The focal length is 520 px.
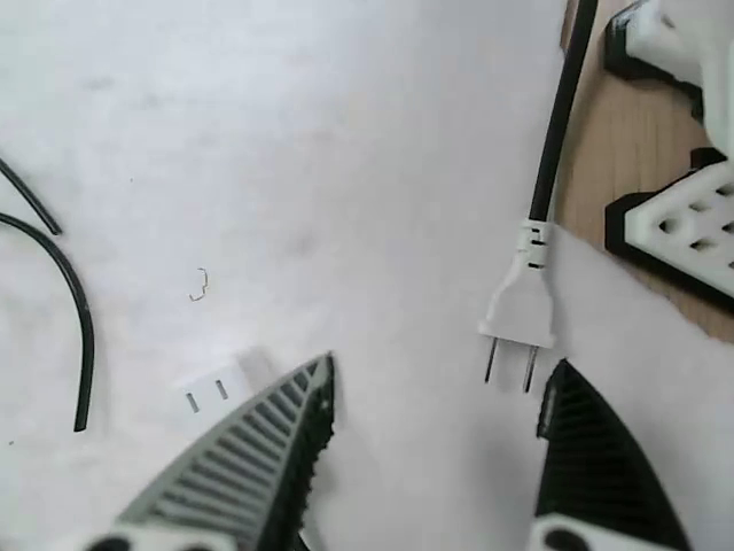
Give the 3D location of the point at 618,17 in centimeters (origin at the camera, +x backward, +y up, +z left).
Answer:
(-14.9, 7.2, -7.5)

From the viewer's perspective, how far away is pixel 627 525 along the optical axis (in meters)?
0.080

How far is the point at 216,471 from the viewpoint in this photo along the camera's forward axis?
93 mm

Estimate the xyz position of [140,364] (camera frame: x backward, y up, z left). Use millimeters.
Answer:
(-195, -35, 81)

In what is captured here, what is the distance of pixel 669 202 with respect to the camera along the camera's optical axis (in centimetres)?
14.2

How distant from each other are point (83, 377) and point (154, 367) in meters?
0.027

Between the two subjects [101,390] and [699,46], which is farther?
[101,390]

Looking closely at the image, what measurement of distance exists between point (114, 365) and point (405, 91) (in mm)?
145

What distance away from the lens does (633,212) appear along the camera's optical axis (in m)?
0.147

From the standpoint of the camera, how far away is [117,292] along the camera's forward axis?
0.192m

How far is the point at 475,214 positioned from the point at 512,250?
16 mm

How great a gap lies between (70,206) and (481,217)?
0.478 ft

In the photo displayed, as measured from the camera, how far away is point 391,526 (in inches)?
7.34

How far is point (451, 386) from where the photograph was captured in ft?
0.569

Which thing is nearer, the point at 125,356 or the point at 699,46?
the point at 699,46

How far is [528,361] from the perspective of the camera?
167mm

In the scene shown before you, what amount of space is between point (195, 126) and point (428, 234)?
0.087 m

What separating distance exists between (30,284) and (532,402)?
187 mm

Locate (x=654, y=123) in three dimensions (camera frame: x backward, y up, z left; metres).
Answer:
(-0.152, 0.043, -0.087)

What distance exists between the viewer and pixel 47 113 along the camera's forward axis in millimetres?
186
